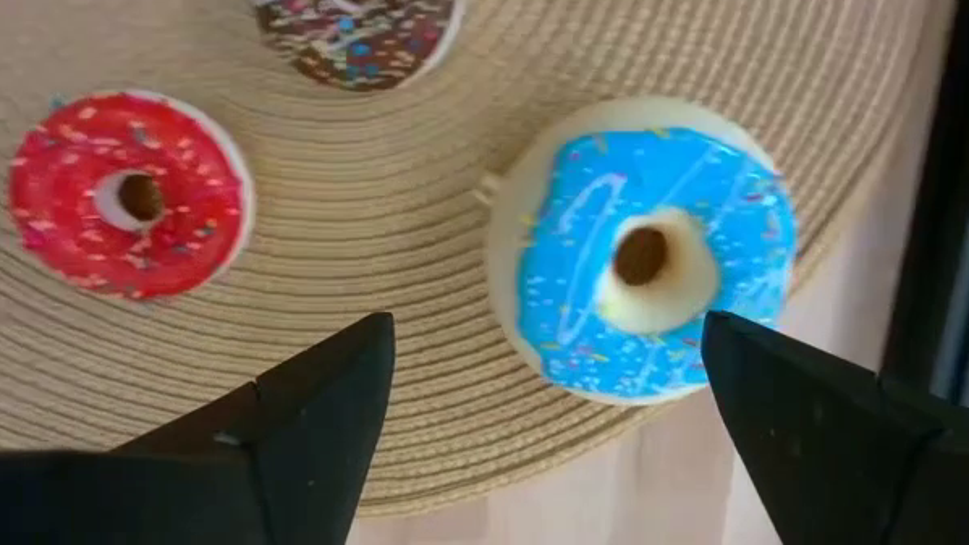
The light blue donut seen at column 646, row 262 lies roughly five centimetres from the fingertips.
